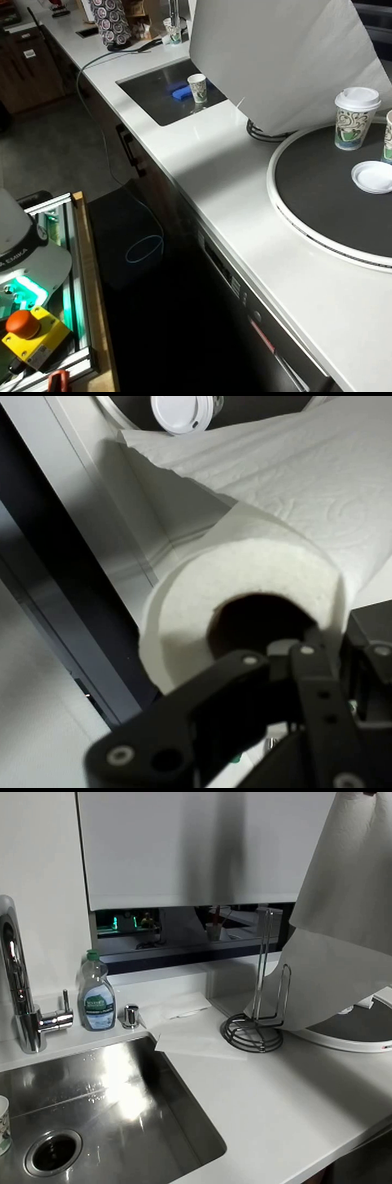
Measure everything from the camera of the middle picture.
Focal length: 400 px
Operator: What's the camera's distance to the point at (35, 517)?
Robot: 85.4 cm
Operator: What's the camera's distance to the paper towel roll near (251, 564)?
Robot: 14.6 cm
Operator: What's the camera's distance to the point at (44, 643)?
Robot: 60.1 cm
